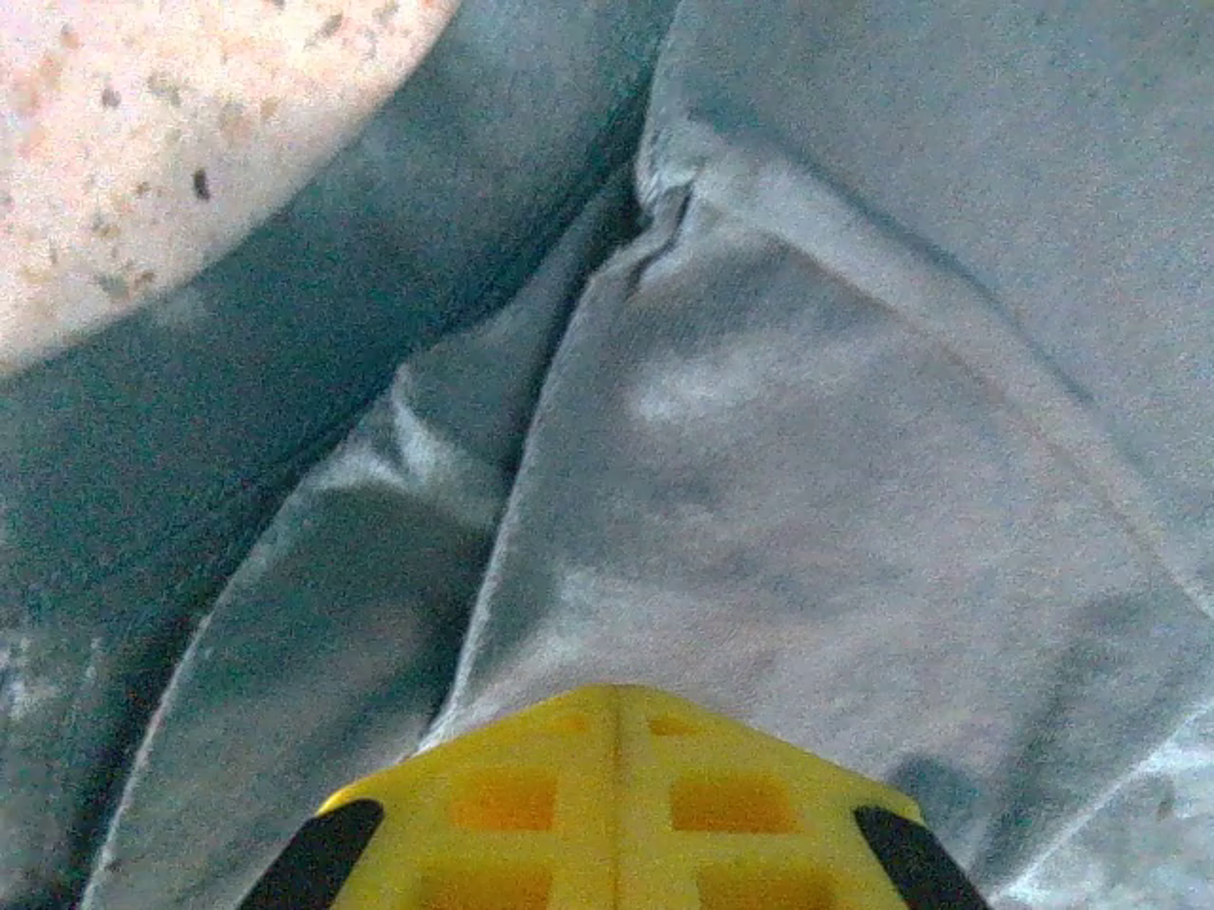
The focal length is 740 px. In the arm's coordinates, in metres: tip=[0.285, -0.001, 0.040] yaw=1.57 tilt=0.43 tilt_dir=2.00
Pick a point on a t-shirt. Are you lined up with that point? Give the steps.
T-shirt: pixel (854, 476)
Spot straight below the gripper: (548, 616)
Gap right in the image ~ 0.059 m
Gap up in the image ~ 0.016 m
Image right, in the arm's axes = (cos(yaw), sin(yaw)) = (cos(1.57), sin(1.57)) = (0.001, 1.000)
Image up, in the arm's axes = (-sin(yaw), cos(yaw)) = (-1.000, 0.001)
Move = gap right * image right + gap up * image up = 0.059 * (0.001, 1.000) + 0.016 * (-1.000, 0.001) = (-0.016, 0.059) m
Goal = tip + move = (0.285, -0.001) + (-0.016, 0.059) = (0.269, 0.058) m
Length of the move = sqrt((-0.016)**2 + 0.059**2) = 0.061 m
Lined up (within 0.02 m)? 0.061 >= 0.02, so no
